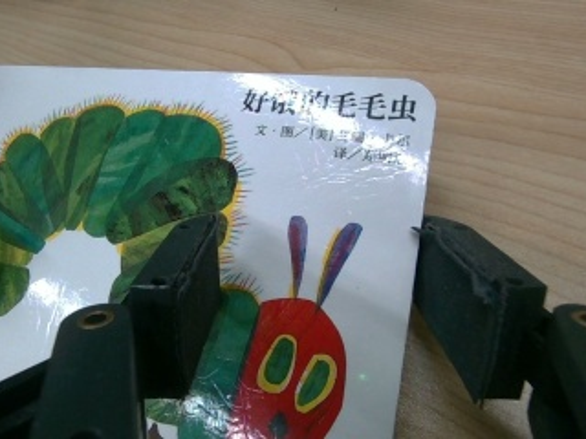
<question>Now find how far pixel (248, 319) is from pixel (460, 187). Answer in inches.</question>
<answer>Best guess: 3.4 inches.</answer>
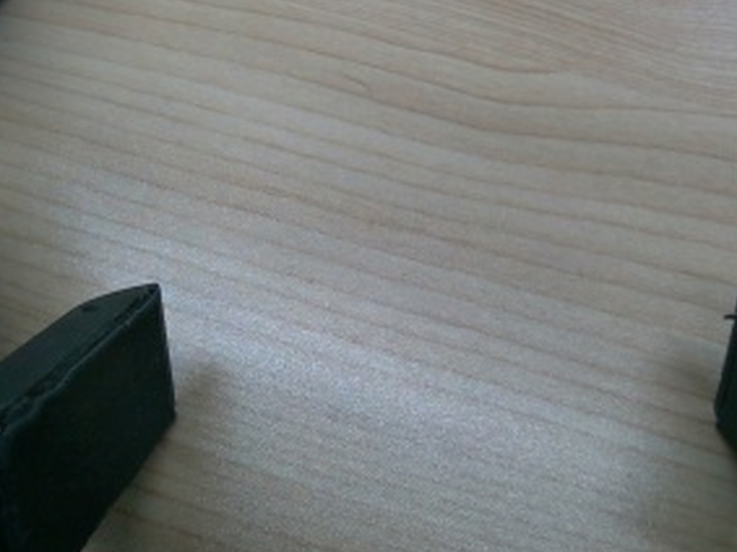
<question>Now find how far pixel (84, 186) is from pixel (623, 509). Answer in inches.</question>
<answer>Best guess: 4.7 inches.</answer>
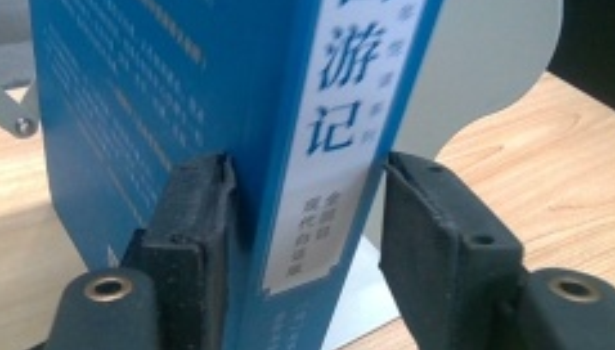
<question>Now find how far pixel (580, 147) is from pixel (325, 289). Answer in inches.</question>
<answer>Best guess: 13.9 inches.</answer>
